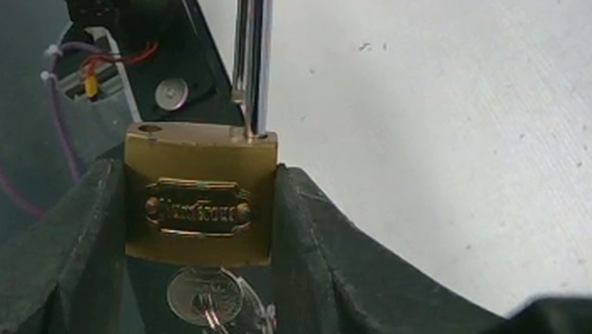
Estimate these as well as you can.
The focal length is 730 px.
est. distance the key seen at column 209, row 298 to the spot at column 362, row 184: 0.38 m
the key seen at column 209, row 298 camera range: 0.16 m
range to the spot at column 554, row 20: 0.52 m
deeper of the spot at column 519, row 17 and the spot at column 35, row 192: The spot at column 35, row 192
